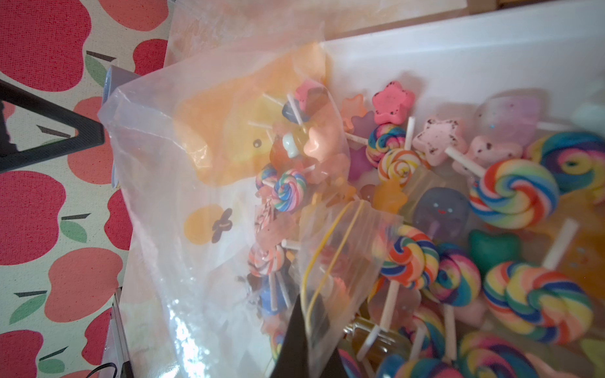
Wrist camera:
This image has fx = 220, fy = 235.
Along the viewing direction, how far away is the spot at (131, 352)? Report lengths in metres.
Looks like 0.46 m.
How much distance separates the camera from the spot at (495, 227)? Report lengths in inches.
It's roughly 4 in from the lens.
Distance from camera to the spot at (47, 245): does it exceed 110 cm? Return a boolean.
False
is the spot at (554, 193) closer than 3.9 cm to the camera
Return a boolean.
False
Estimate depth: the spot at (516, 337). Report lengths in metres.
Maybe 0.08 m.
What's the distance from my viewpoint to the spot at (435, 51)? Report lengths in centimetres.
Maybe 12 cm.
